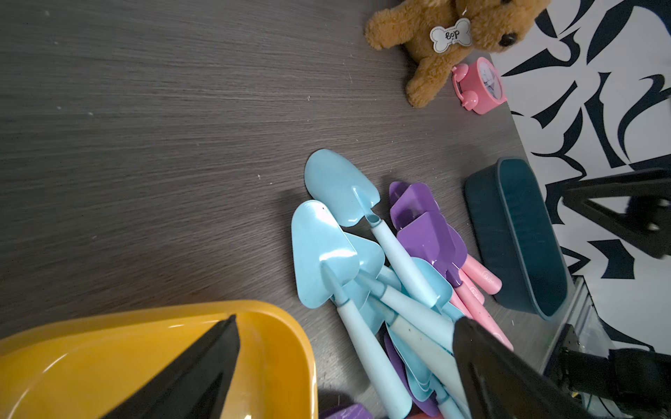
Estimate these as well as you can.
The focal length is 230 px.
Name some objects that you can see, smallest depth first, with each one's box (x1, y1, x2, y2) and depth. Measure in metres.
light blue toy shovel: [291, 200, 412, 419], 0.219 m
purple toy shovel: [384, 333, 440, 417], 0.239 m
light blue toy shovel: [304, 149, 438, 307], 0.244 m
brown teddy bear: [365, 0, 550, 108], 0.267 m
dark teal plastic bin: [465, 158, 569, 320], 0.360 m
pink alarm clock: [452, 57, 507, 115], 0.482 m

